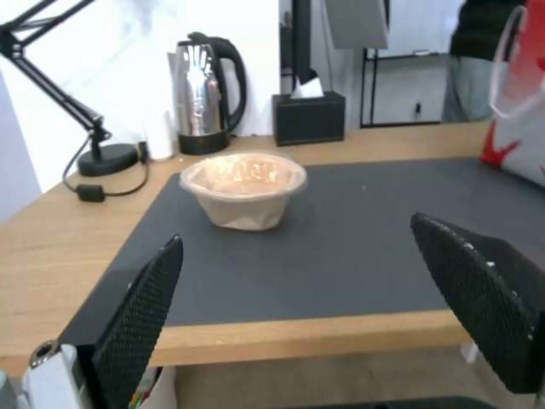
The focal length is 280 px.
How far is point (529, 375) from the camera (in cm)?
7.2
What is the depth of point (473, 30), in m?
1.091
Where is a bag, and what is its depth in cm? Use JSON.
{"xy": [514, 149], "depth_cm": 53.0}
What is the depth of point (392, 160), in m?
0.654
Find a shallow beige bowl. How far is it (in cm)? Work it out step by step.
Pixel: (258, 182)
Edges: (243, 151), (243, 229)
Span in pixels = 229 − 151 = 78 px
Physical span ≈ 13.1 cm
Depth = focal length × physical span / span in pixels = 280 × 13.1 / 78 = 47.0 cm
